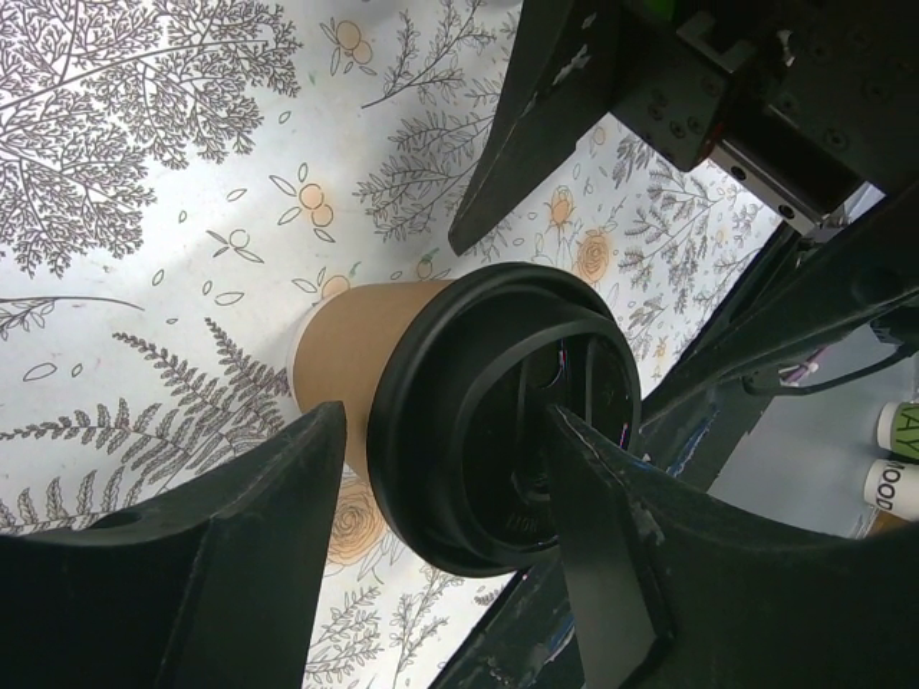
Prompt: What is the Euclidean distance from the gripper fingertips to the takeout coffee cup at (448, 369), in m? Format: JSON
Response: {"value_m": 0.022}

